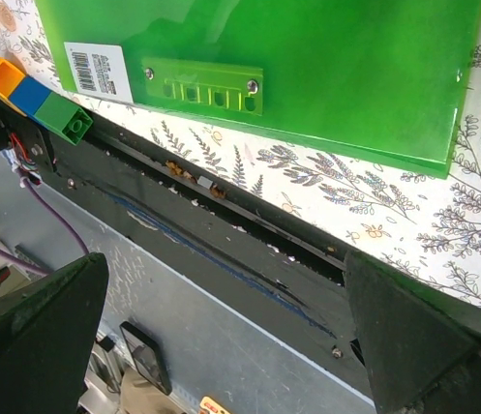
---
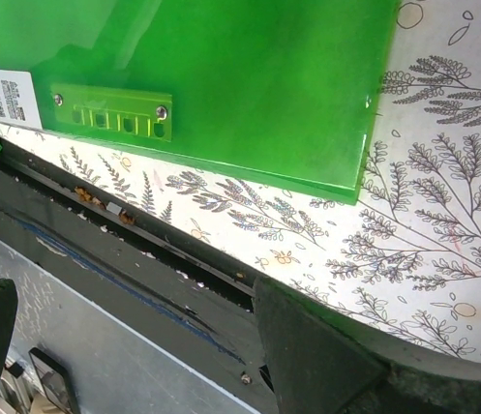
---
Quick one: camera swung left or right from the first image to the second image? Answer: Right.
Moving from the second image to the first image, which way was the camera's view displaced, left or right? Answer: Left.
